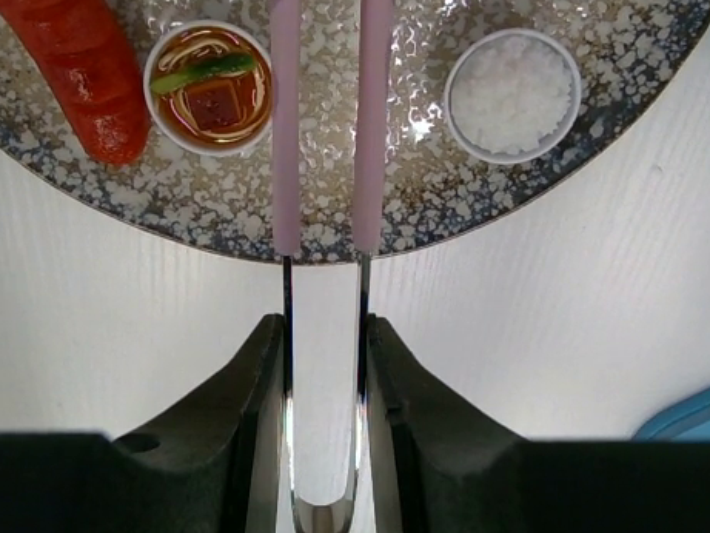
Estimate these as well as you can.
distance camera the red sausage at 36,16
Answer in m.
0.168
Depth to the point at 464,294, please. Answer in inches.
10.3
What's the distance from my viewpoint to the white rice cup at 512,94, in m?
0.181
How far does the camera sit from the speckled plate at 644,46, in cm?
19.6
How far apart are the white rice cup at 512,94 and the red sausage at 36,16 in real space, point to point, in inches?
5.6
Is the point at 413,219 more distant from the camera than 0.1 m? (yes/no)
Yes.
